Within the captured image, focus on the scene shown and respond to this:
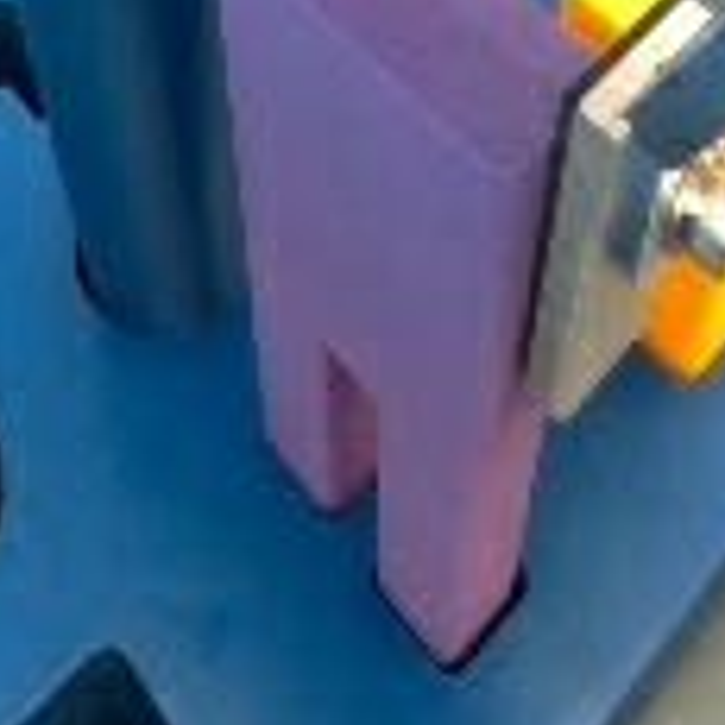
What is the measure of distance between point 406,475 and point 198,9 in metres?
0.070

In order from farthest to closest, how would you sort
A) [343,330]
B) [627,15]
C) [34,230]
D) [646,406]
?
[34,230] → [646,406] → [627,15] → [343,330]

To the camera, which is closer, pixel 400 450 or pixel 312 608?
pixel 400 450

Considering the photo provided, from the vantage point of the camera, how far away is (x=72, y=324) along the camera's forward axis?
21.5 centimetres

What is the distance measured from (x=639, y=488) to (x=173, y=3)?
112 millimetres

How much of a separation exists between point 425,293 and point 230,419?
0.078 meters

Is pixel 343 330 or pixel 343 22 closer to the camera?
pixel 343 22

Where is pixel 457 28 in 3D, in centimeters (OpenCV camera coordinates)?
(1.2, -3.2, 12.7)

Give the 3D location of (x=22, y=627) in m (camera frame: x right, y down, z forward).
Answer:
(-0.064, 0.037, 0.183)

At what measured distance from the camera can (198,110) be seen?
18.4cm

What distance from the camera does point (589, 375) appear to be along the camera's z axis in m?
0.138

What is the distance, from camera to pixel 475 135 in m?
0.118

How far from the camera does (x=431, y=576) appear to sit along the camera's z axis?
0.173 metres

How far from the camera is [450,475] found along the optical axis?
15.4cm

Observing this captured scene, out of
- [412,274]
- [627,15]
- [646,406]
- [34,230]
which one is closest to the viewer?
[412,274]

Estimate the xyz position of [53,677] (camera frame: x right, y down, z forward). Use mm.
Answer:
(-56, 43, 178)

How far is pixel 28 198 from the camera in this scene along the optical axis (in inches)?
9.12

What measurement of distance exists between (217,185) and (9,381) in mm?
55

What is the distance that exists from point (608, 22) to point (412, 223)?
0.073m

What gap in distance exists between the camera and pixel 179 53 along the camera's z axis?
0.174m

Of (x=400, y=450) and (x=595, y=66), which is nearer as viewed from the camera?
(x=595, y=66)

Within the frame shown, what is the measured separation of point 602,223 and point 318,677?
0.299 feet

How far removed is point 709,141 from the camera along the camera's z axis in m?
0.108
